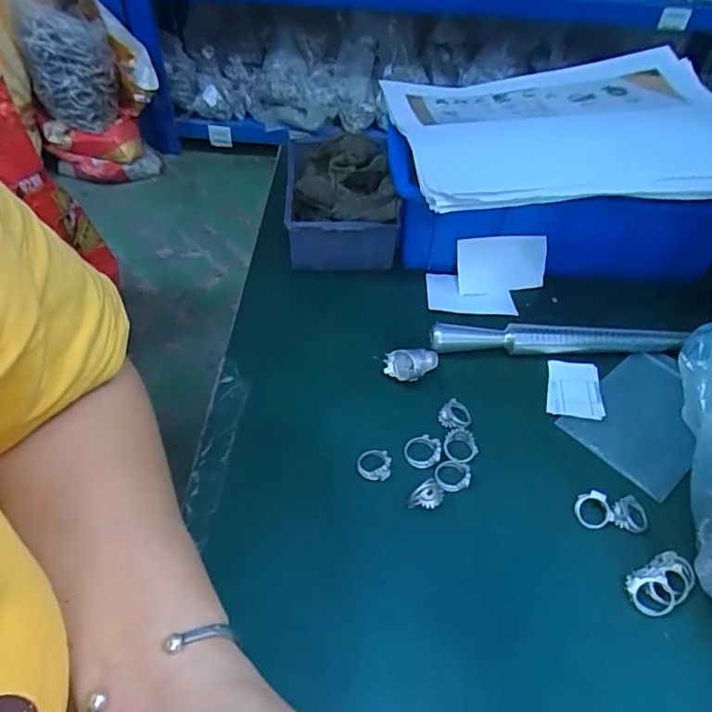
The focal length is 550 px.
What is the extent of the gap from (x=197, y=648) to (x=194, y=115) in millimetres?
2251

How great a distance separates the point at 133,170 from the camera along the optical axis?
2051 millimetres

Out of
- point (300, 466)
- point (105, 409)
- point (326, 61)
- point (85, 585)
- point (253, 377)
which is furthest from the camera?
point (326, 61)

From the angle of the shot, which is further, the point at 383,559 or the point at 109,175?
the point at 109,175

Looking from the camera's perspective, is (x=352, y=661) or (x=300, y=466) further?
(x=300, y=466)

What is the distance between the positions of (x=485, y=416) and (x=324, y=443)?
0.370 ft

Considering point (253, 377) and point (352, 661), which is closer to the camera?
point (352, 661)

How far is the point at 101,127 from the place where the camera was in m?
2.015

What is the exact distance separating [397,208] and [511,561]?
265mm

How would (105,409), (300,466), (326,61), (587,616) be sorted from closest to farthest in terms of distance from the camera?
(105,409) < (587,616) < (300,466) < (326,61)

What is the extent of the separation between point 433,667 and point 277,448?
157 millimetres

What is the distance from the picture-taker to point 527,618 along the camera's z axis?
1.000 feet

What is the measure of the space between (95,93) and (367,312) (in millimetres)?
2068

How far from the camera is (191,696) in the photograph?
18.7 centimetres

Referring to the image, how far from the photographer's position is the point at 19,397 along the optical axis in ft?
0.678

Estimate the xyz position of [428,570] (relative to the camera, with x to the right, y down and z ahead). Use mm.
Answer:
(42, 124, 319)

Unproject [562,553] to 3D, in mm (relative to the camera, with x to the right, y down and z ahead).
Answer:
(122, 117, 326)

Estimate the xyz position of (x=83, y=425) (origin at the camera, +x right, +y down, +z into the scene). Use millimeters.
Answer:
(-129, 33, 261)

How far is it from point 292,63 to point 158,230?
71.9 cm

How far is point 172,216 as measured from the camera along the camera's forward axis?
72.92 inches

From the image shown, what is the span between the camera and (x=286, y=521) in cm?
33.7

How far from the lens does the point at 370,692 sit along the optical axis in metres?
0.280

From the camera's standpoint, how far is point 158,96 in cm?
207.8
